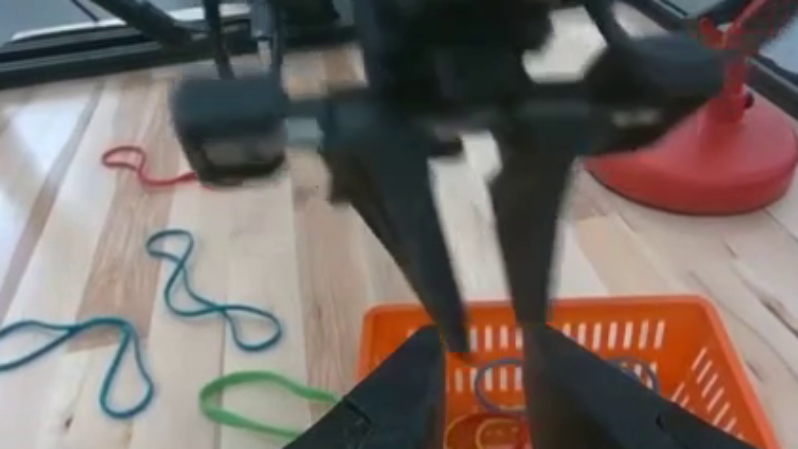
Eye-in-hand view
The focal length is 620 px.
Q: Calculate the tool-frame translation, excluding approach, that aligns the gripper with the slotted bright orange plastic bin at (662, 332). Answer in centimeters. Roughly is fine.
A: Right by 9cm / down by 8cm.
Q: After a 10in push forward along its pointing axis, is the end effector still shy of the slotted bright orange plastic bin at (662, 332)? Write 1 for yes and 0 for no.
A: 0
